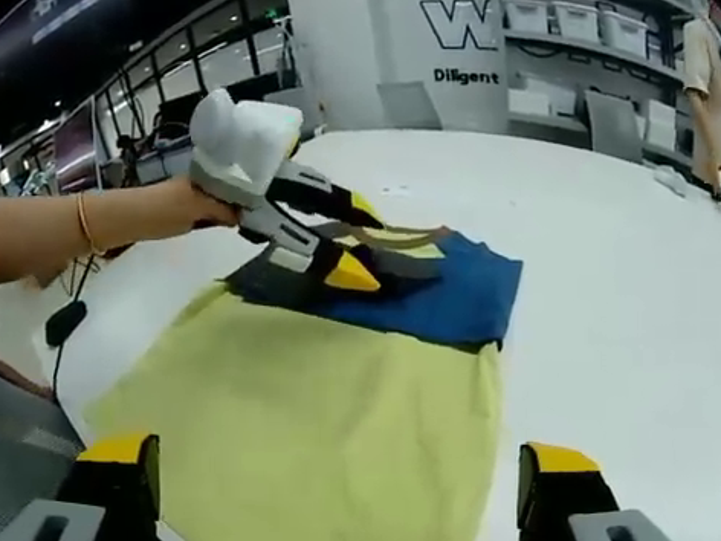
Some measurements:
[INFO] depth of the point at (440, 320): 11.5 inches
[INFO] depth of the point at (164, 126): 91.7 inches
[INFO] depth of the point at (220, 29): 117.9 inches
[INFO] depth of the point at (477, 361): 9.8 inches
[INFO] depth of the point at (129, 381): 10.5 inches
